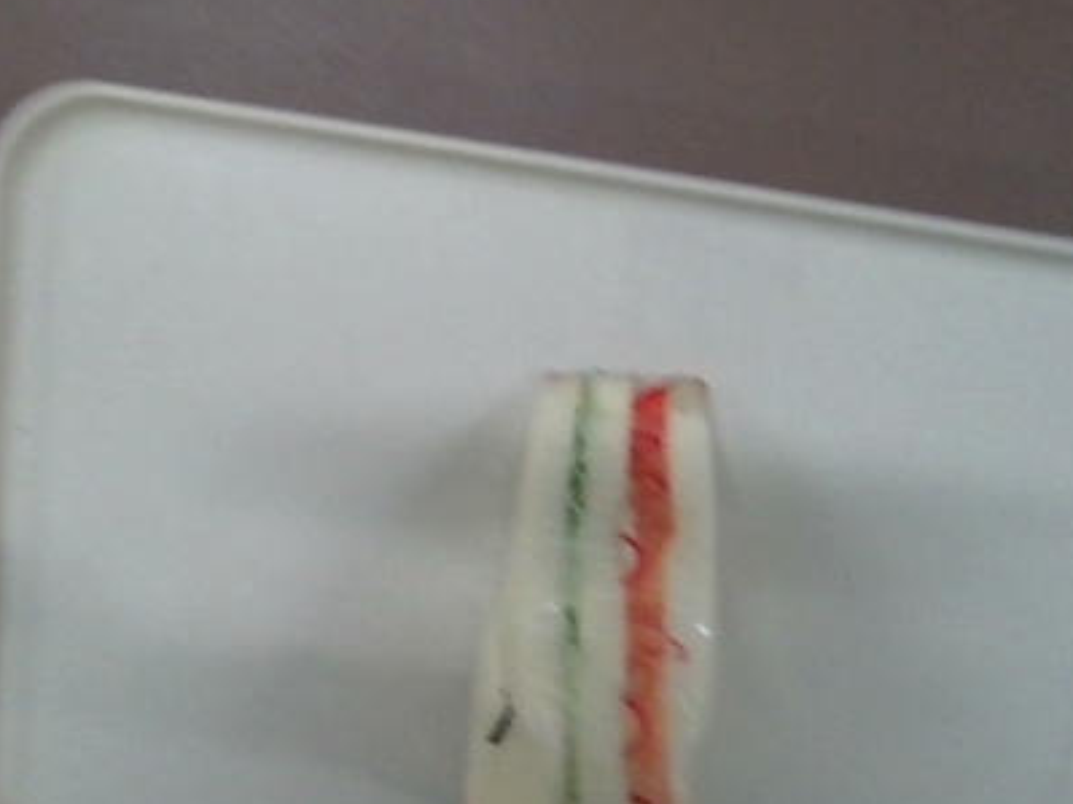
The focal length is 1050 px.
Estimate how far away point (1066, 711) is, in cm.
32.3
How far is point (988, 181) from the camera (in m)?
0.287
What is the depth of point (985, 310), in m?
0.294
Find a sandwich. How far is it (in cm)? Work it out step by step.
Location: (606, 630)
Edges: (487, 621), (716, 656)
Span in pixels = √((716 − 487)² + (656 − 621)²) = 232 px
Physical span ≈ 5.8 cm
Depth = focal length × physical span / span in pixels = 1050 × 5.8 / 232 = 26.2 cm
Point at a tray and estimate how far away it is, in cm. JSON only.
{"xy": [237, 388], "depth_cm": 31.5}
